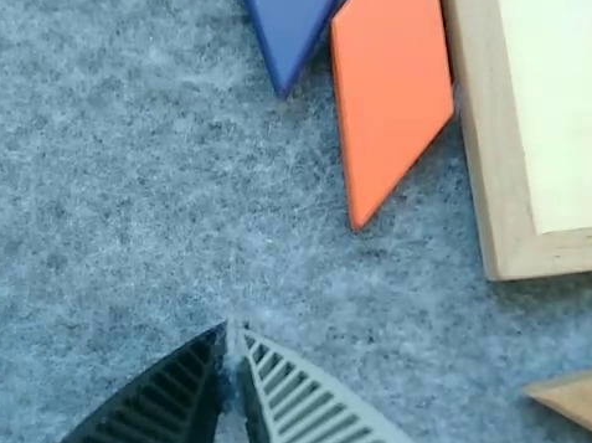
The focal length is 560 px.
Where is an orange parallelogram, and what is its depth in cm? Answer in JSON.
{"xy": [392, 82], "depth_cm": 12.3}
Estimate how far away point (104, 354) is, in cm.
13.2
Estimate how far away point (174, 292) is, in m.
0.132
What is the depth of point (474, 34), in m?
0.129
